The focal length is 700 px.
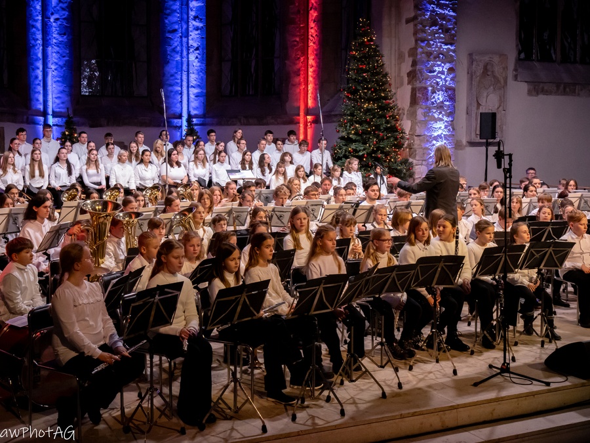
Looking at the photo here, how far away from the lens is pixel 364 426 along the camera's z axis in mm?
5266

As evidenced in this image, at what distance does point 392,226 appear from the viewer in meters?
8.38

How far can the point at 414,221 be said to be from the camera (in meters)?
7.06

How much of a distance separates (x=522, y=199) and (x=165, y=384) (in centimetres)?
734

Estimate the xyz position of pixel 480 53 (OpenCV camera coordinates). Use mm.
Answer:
(4439, -4008, 16734)

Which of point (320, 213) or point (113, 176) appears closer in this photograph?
point (320, 213)

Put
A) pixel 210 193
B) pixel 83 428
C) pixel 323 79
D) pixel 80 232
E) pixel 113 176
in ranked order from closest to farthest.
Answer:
pixel 83 428 < pixel 80 232 < pixel 210 193 < pixel 113 176 < pixel 323 79

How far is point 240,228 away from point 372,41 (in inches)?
285

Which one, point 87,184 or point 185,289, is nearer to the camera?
point 185,289

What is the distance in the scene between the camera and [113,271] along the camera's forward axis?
719cm

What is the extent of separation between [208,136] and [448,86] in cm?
586

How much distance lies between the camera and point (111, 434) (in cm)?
500

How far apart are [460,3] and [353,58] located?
3.21 metres

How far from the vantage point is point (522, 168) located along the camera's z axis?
17688 millimetres

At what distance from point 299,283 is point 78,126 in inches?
514

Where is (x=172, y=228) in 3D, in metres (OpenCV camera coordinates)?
(-1.46, 0.08, 8.31)

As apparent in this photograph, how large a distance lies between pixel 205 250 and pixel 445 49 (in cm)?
1015

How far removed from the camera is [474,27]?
1673cm

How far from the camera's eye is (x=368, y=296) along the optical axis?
245 inches

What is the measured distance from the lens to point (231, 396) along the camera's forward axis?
18.9 feet

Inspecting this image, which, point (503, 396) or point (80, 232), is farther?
point (80, 232)

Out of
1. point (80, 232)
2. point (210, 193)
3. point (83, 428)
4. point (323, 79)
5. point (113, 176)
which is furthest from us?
point (323, 79)

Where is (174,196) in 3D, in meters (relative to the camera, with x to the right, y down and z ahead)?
(-1.54, -0.32, 8.95)
